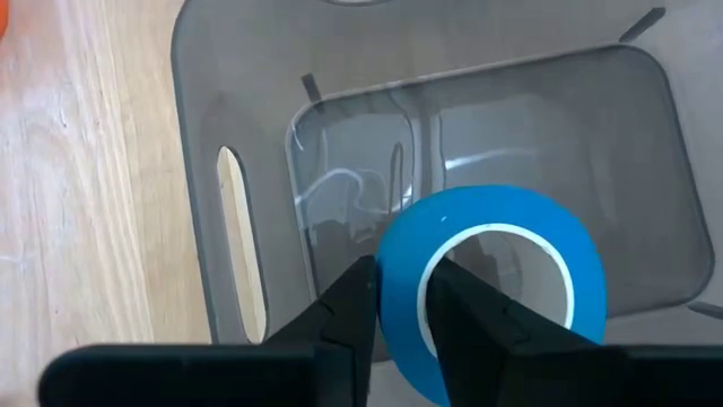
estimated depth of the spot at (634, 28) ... 16.2 centimetres
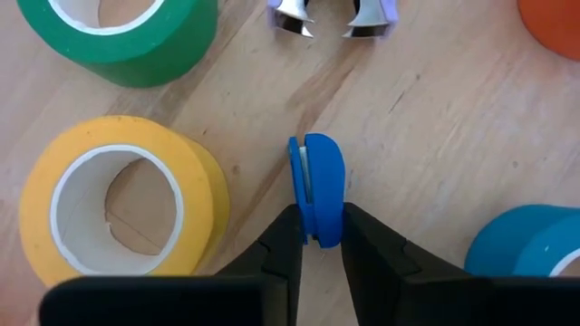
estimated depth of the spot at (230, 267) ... 6.1 centimetres
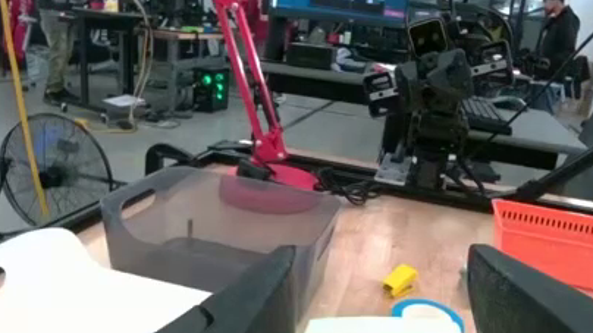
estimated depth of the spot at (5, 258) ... 33.3 centimetres
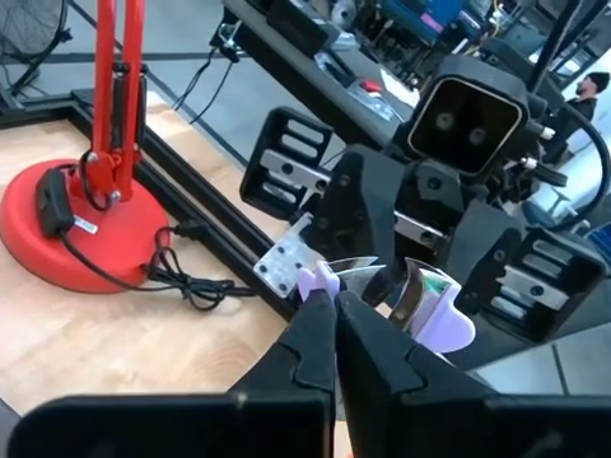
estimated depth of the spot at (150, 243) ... 38.1 centimetres
